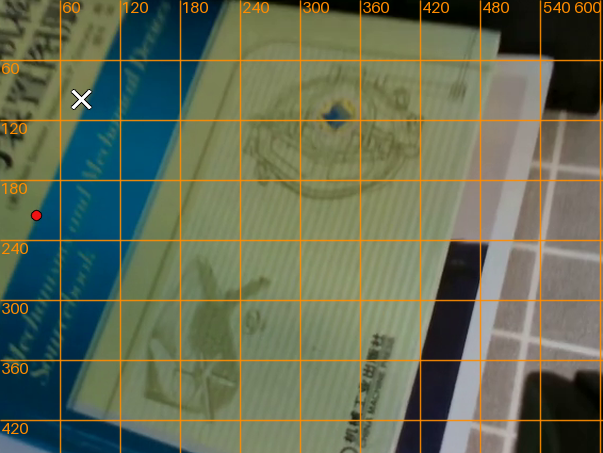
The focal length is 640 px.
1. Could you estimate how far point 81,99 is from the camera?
~28.5 centimetres
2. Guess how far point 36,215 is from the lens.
~26.8 centimetres
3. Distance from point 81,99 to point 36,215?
~5.5 centimetres
